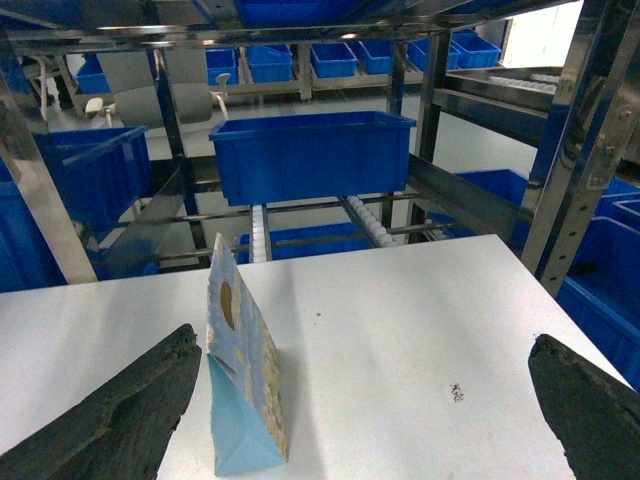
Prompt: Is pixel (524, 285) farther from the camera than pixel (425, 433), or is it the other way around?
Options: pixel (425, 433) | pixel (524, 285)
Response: pixel (524, 285)

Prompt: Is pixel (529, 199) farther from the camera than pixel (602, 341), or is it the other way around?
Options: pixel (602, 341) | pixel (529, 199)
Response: pixel (602, 341)

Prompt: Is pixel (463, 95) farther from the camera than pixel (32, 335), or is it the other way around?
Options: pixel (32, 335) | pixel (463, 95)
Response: pixel (463, 95)

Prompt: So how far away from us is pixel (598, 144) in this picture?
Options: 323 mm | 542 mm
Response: 542 mm

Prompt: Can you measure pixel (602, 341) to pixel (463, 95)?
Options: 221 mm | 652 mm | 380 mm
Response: 652 mm

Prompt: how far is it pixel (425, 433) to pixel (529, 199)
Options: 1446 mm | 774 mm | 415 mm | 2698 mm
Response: 415 mm

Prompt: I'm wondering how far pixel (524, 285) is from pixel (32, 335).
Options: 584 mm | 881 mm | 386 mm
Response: 584 mm

